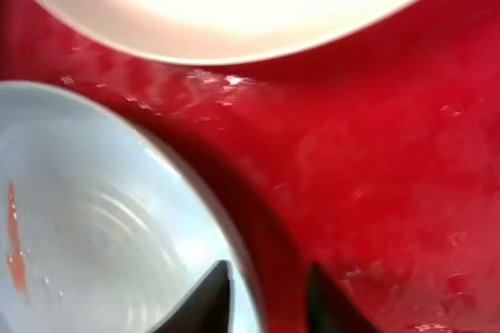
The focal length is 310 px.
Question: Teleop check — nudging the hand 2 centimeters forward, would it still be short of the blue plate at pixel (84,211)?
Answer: yes

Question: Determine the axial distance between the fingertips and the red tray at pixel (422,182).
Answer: 0.7 centimeters

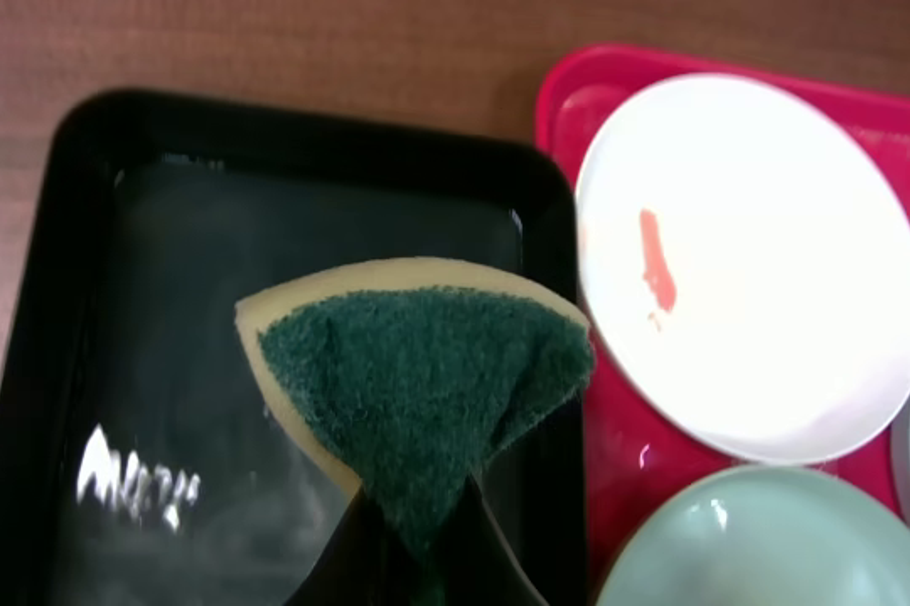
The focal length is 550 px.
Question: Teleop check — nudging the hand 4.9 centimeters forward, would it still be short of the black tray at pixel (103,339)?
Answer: yes

